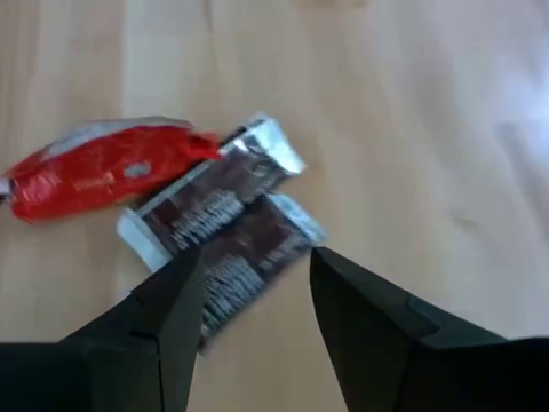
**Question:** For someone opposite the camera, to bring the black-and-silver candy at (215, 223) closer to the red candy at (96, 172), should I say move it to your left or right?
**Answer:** Right.

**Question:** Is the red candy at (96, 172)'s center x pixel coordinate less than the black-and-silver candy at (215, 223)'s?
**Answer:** Yes.

